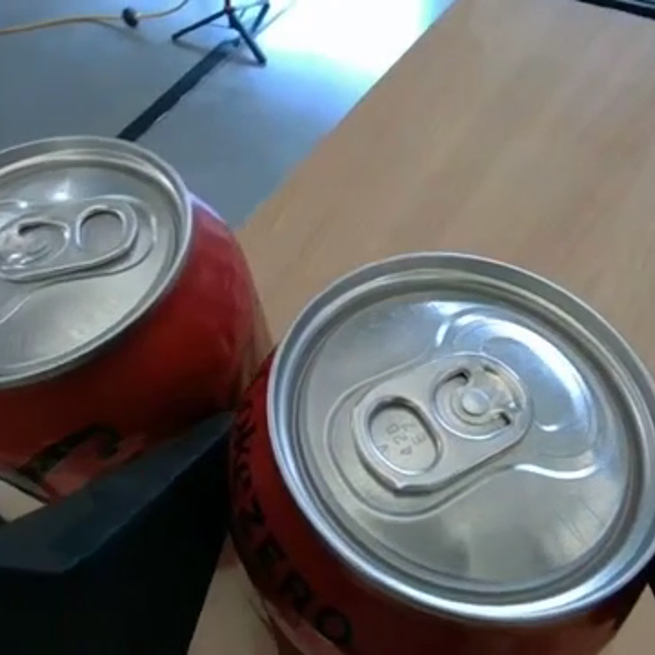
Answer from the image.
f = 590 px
the red can at pixel [473, 453] distance (gripper tips) (centimeters) ... 3.1
